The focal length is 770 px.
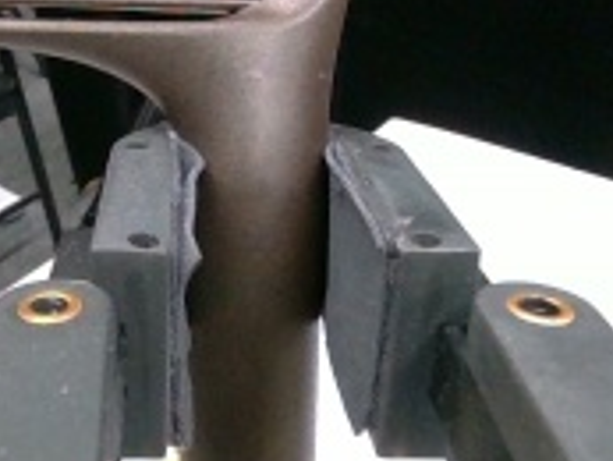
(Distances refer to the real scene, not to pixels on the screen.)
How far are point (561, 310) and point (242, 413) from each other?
46 mm

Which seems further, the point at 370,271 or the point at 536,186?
the point at 536,186

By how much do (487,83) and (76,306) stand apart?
43.41 inches

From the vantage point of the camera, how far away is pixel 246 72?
96 millimetres

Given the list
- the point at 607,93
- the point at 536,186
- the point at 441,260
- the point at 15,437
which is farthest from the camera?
the point at 607,93

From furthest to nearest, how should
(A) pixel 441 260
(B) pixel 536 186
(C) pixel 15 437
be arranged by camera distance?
(B) pixel 536 186
(A) pixel 441 260
(C) pixel 15 437

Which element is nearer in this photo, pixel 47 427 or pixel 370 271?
pixel 47 427

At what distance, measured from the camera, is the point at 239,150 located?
9.8 cm

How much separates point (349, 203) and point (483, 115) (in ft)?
3.60

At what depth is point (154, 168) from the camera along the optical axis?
9.2 cm

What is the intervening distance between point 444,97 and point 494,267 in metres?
0.77

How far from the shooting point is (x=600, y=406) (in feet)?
0.21

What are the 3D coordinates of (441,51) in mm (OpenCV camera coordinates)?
(189, -258, 1127)

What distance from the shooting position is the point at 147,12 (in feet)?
0.32

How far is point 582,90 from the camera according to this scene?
3.496 ft

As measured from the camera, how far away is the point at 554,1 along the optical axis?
1.02 m

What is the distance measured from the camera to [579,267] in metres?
0.43

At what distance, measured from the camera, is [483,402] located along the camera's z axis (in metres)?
0.08

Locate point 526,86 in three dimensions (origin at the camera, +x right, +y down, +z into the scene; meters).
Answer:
(0.297, -0.198, 1.097)

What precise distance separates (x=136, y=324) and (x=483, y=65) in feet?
3.57

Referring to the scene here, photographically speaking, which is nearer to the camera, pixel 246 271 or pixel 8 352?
pixel 8 352

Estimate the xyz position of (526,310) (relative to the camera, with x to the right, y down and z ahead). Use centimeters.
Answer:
(2.1, 0.8, 7.9)

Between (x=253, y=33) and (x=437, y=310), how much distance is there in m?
0.04
